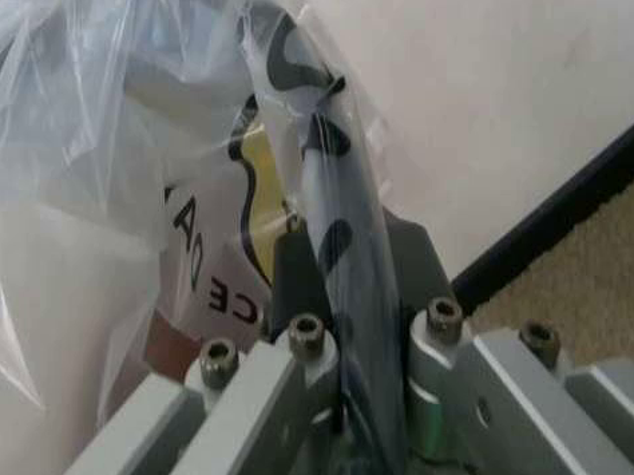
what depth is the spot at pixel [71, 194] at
about 0.141 m
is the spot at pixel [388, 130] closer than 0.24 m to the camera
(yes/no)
no
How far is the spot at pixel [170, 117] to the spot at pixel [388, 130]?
about 0.280 m
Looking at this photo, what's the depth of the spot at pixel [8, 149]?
about 0.136 m
